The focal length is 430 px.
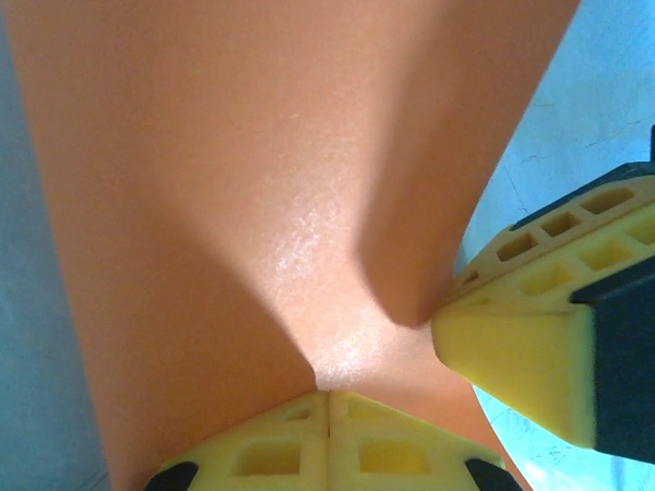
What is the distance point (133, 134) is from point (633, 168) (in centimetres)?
12.1

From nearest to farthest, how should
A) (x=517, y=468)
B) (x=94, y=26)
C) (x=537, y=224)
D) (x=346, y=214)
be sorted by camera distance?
1. (x=94, y=26)
2. (x=346, y=214)
3. (x=537, y=224)
4. (x=517, y=468)

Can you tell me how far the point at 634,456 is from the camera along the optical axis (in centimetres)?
8.6

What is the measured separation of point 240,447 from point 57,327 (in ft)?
0.110

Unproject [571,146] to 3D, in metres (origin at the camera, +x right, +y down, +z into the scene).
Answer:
(0.095, -0.039, 0.168)

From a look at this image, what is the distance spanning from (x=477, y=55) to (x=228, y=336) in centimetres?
10.4

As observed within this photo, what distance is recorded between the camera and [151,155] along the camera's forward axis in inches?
2.66

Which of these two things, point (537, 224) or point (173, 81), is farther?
point (537, 224)

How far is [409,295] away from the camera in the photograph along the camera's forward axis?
0.110 meters

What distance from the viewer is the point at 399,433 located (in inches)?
2.78

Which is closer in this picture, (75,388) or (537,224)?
(75,388)

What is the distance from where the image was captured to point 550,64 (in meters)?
0.152

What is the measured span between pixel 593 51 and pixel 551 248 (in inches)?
4.74

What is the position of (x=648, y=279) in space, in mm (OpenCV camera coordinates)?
(56, 6, 74)

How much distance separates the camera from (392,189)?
10.3 centimetres

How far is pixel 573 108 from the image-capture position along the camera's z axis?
0.547 ft

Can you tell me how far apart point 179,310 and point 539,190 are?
0.435ft

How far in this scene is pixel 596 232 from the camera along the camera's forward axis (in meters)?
0.095

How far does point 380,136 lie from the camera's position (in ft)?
0.327

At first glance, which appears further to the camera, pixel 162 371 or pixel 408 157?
pixel 408 157

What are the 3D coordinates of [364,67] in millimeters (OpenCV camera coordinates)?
(8, -39, 95)

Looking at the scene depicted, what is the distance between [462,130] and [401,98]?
27mm

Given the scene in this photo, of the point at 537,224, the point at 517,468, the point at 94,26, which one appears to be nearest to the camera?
the point at 94,26
